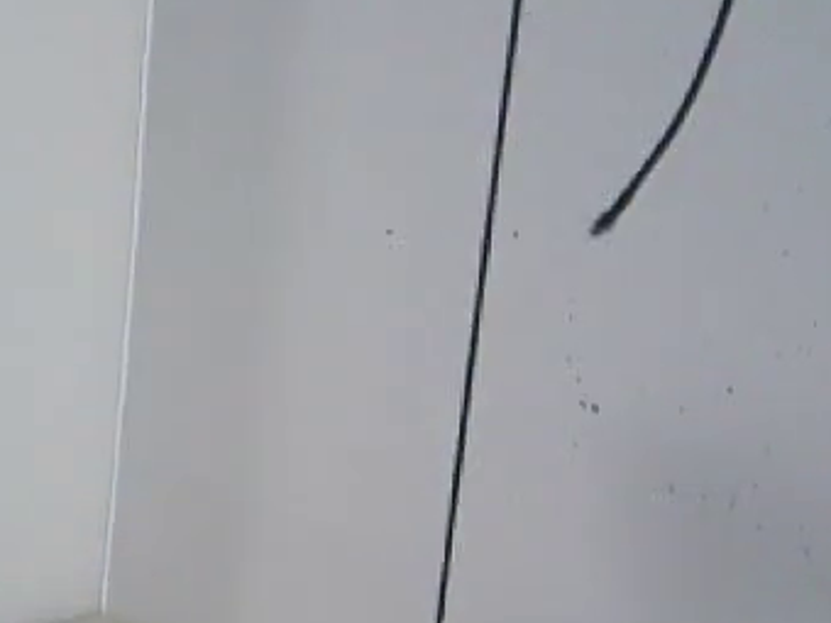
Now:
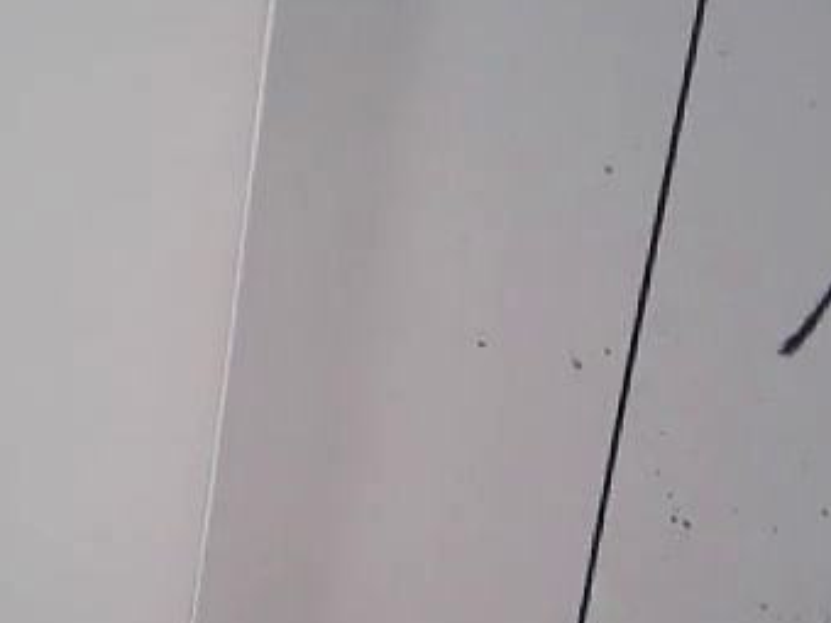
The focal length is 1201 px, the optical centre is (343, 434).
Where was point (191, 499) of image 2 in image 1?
[103, 409]
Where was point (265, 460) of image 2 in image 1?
[176, 366]
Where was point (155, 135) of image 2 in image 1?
[41, 25]
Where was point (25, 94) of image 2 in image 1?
out of view
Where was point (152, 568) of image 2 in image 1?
[66, 480]
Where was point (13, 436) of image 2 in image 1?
out of view
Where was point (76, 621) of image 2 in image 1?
out of view
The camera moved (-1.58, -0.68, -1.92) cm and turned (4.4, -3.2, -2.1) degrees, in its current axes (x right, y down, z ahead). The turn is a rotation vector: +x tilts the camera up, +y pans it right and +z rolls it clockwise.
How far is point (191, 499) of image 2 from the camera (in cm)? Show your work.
In image 1: (103, 409)
Lens distortion: small
Without the rotation = (103, 409) rotated by (-4.4, 3.2, 2.1) degrees = (171, 494)
Disparity in x = 171 - 191 = -20 px
Pixels from centre = 171 - 343 = -172 px
Depth = (focal length · move right - pixels from centre · move ahead) / disparity = (1201 · (-1.58) - (-172) · (-1.92)) / (-20) = (-1897.58 - 330.24) / (-20) = -2227.82 / (-20) = 111.4 cm
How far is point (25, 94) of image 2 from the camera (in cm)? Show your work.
In image 1: out of view, so can't triangulate
Depth by eye ≈ 91.8 cm
